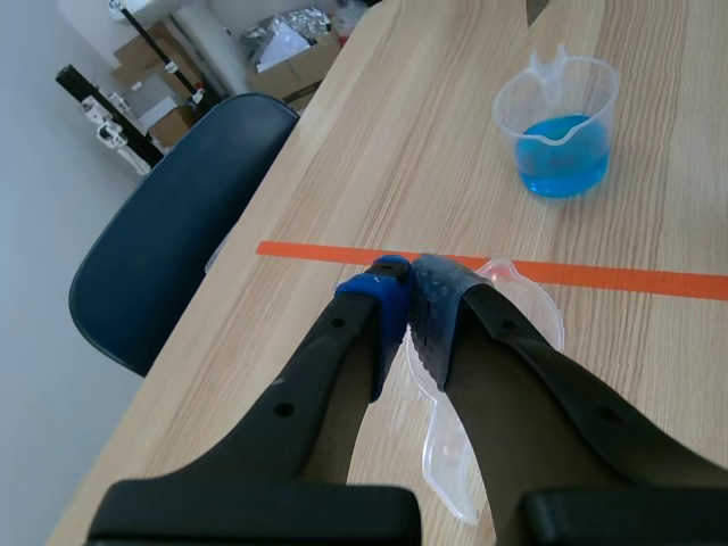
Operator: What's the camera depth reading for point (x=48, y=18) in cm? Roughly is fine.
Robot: 186
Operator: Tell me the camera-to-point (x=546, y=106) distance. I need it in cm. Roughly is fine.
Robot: 40
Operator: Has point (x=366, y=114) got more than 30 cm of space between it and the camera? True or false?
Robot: True.
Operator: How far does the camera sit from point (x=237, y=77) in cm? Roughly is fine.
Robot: 232
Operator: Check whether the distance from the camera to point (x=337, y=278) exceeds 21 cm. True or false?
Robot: True.
